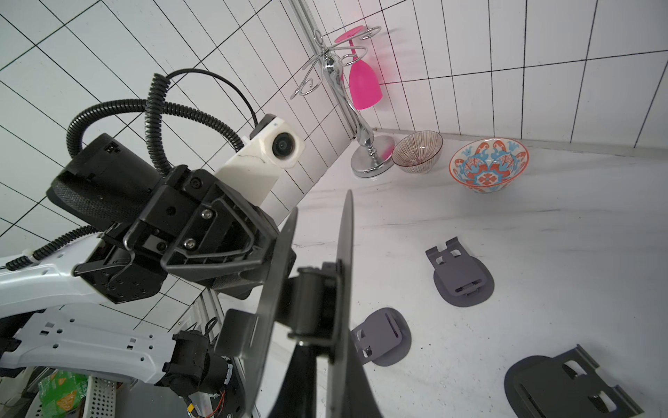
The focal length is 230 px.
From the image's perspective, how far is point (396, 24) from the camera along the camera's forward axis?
53.2 centimetres

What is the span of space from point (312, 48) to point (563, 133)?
0.665 m

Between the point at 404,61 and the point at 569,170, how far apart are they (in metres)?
0.399

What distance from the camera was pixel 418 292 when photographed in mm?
407

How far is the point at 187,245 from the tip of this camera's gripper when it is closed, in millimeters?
101

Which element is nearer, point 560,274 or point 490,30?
point 560,274

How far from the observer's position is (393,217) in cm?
52.5

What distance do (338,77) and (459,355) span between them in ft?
1.830

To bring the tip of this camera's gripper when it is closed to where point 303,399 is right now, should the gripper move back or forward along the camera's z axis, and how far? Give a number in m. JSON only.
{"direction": "back", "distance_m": 0.034}

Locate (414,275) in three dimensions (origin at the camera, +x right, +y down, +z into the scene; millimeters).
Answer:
(165, 113, 426)

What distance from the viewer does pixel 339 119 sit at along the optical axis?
873 mm

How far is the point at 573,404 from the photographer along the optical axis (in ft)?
0.807

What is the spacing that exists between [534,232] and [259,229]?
0.444 metres

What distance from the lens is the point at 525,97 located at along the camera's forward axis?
0.447 m

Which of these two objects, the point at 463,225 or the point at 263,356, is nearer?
the point at 263,356

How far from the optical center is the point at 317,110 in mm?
808

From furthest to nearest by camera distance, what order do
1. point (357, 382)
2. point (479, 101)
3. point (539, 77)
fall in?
point (479, 101) → point (539, 77) → point (357, 382)

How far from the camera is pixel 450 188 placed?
1.626ft

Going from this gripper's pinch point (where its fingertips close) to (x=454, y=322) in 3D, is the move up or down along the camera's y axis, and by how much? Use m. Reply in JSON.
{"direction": "down", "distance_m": 0.110}

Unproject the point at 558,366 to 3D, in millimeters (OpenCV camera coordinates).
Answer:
(266, 167, 265)

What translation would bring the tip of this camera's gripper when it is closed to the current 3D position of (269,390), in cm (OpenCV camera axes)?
(-10.4, 26.5, 34.2)

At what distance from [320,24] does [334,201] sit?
49.4 centimetres

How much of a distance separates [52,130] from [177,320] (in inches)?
21.45

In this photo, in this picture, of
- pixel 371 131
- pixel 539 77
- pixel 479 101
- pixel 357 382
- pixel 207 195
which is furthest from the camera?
pixel 371 131

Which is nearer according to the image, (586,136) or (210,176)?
(210,176)

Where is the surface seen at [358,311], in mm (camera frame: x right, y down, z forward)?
(64, 180, 438)

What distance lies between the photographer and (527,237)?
0.373 meters
